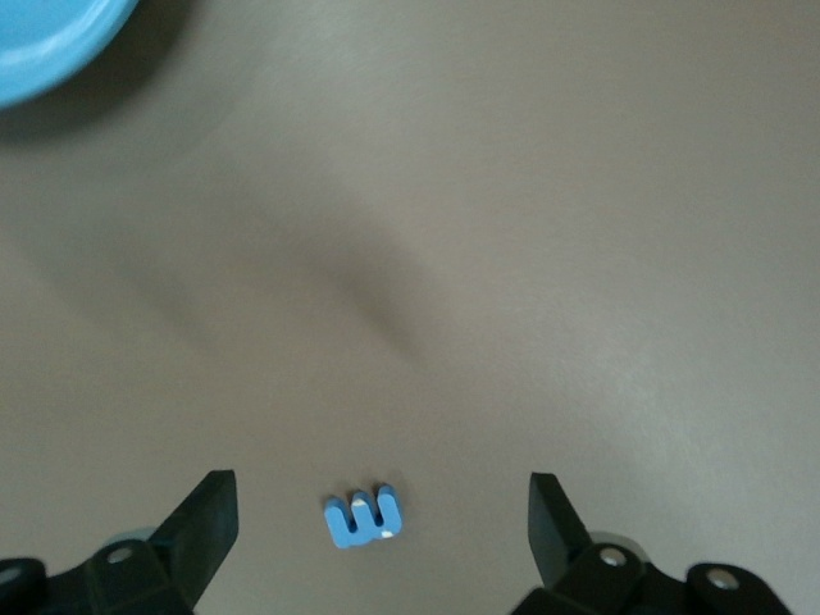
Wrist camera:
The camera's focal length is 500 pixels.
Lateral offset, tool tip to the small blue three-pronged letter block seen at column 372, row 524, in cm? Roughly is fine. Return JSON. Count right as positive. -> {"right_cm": -1}
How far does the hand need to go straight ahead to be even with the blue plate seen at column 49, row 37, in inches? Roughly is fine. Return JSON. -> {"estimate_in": 2}
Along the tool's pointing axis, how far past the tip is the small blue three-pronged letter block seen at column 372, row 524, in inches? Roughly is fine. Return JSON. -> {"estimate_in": 3}
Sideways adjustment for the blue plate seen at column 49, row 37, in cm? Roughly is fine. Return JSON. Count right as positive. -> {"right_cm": -14}
